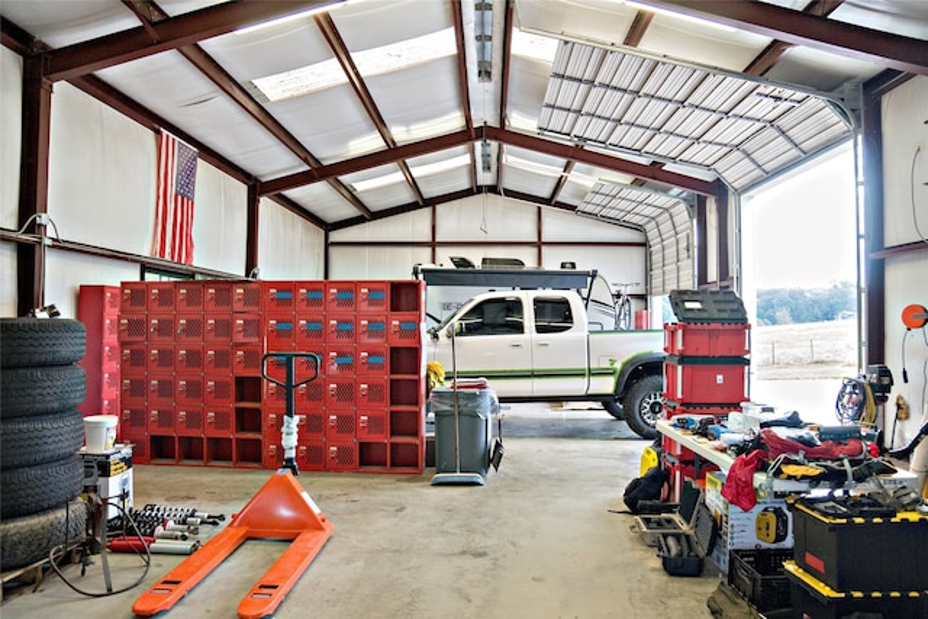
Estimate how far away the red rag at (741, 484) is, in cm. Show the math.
Edges: (758, 449), (743, 511)
Actual size: about 32.6 cm
Size in pixels = sqrt((758 - 743)^2 + (511 - 449)^2) = 64 px
Focal length: about 570 px
Distance from the camera = focal length * actual size / size in pixels = 570 * 32.6 / 64 = 290.3 cm
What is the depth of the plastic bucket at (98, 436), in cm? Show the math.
Edges: (100, 414), (100, 453)
Actual size: about 28.0 cm
Size in pixels = 453 - 414 = 39 px
Distance from the camera = focal length * actual size / size in pixels = 570 * 28.0 / 39 = 409.2 cm
